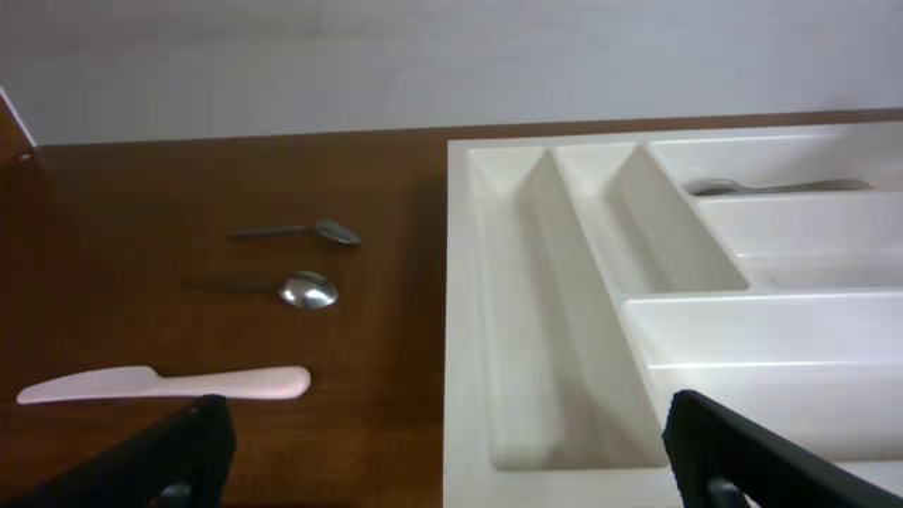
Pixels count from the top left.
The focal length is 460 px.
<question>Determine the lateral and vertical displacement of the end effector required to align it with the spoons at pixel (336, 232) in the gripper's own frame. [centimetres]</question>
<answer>Move the gripper 10.0 cm to the left and 8.3 cm down.</answer>
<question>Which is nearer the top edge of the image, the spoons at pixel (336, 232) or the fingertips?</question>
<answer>The spoons at pixel (336, 232) is closer to the top edge than the fingertips.</answer>
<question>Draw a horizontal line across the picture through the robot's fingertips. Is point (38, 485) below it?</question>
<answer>Yes.</answer>
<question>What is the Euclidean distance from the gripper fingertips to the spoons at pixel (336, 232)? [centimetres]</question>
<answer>About 31.8 cm from the spoons at pixel (336, 232).</answer>
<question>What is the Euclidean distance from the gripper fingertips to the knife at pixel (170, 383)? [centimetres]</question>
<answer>About 25.5 cm from the knife at pixel (170, 383).</answer>
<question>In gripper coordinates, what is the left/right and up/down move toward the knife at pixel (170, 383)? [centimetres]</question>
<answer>The alignment correction needed for the knife at pixel (170, 383) in the gripper's own frame is 17.3 cm to the left and 12.1 cm down.</answer>
